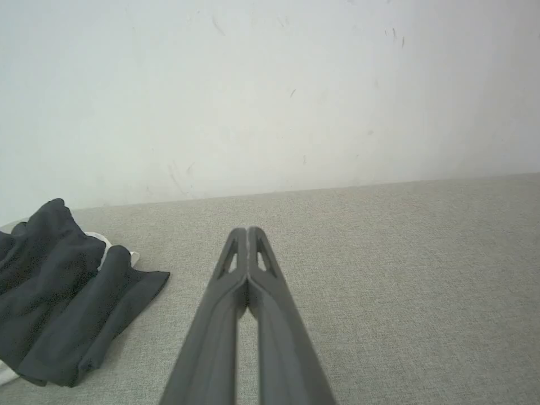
> What's the as-the-crow-flies distance from pixel (x=520, y=352) to pixel (x=442, y=355)? I need it in cm. Number only.
6.1
> Pixel (x=73, y=249): how much farther than pixel (x=455, y=383)? I need it in cm. Number only.
4.7
> Is it pixel (x=121, y=143) or pixel (x=520, y=352) that's closer to the camera?
pixel (x=520, y=352)
> In this image, is pixel (x=172, y=156) over 66cm away from the camera? True or false?
false
> Estimate the camera's range to pixel (x=442, y=355). I need it in cm. Number only.
21.0
> How far away from the viewer does pixel (x=115, y=26) sit? I need it in cm. Number only.
38.7
> How far from pixel (x=121, y=143) is pixel (x=172, y=156)? I need it in cm. Number only.
9.4
> For the log: distance between pixel (x=455, y=383) and pixel (x=115, y=26)? I need it in cm. Number only.
56.4
